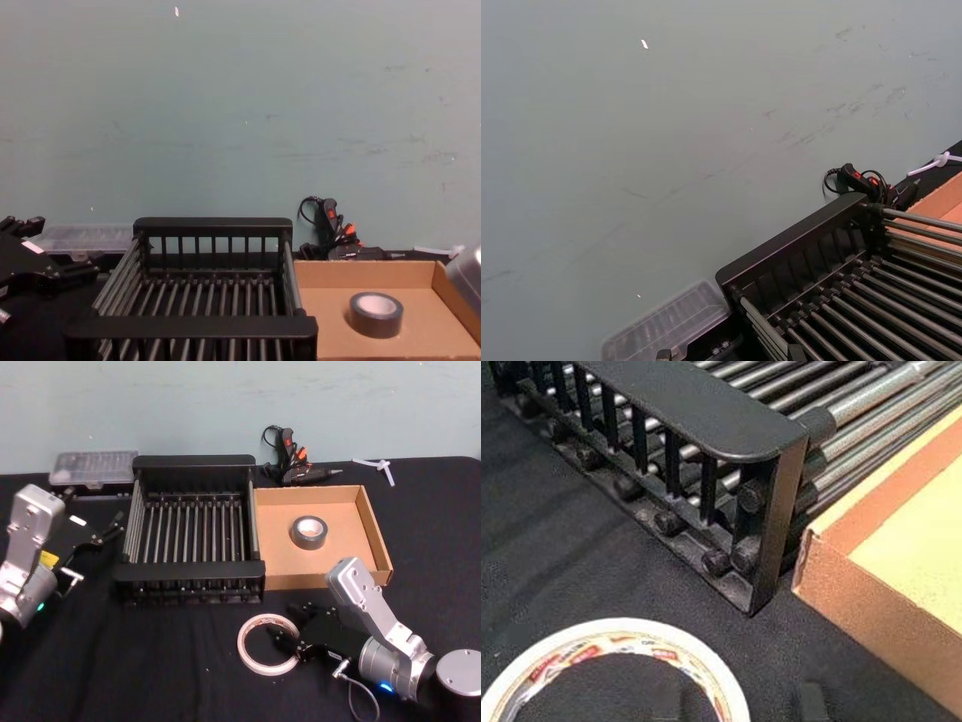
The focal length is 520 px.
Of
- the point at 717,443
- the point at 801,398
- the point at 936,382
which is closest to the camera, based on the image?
the point at 717,443

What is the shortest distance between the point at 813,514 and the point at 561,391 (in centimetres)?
15.3

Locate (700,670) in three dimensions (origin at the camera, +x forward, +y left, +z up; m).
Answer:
(0.189, 0.008, -0.047)

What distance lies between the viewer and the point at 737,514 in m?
0.190

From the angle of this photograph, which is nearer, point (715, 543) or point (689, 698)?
point (689, 698)

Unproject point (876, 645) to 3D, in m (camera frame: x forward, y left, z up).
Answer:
(0.201, -0.060, -0.041)

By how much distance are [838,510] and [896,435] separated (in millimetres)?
56

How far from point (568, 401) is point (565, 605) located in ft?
0.400

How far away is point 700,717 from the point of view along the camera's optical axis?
0.183m

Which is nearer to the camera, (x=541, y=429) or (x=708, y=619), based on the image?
(x=708, y=619)

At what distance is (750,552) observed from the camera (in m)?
0.193

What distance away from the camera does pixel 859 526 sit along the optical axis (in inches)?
8.94

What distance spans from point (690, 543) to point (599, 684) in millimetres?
76

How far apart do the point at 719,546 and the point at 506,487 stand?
4.87 inches

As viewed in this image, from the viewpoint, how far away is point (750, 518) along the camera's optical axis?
0.600ft

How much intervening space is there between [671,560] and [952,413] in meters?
0.157

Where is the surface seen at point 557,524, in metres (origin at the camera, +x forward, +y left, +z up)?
(0.248, 0.079, 0.008)

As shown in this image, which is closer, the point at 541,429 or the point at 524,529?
the point at 524,529

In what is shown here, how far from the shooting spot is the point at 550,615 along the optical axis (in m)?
0.211

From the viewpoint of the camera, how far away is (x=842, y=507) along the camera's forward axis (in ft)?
0.674

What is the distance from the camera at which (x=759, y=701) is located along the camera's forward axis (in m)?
0.189

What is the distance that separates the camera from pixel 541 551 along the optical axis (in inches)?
9.26

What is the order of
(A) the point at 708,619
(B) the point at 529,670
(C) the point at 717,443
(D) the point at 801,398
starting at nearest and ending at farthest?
(C) the point at 717,443 < (B) the point at 529,670 < (A) the point at 708,619 < (D) the point at 801,398
